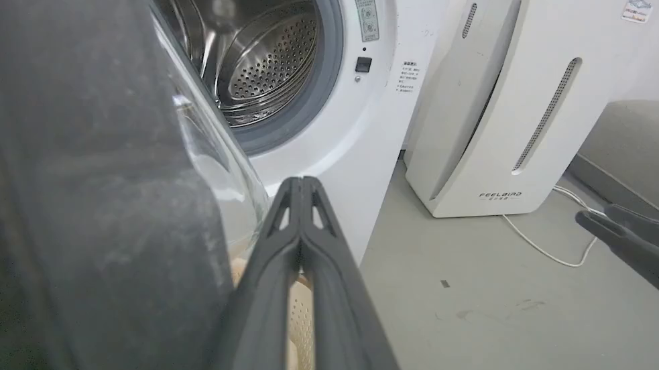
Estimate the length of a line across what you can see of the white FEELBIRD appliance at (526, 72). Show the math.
Real span ≈ 41.5 cm
Edges: (452, 40), (605, 107)
Apparent span = sqrt((605 - 452)^2 + (107 - 40)^2) = 167 px
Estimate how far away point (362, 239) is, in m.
0.68
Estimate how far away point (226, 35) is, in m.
0.77
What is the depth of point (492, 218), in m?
1.00
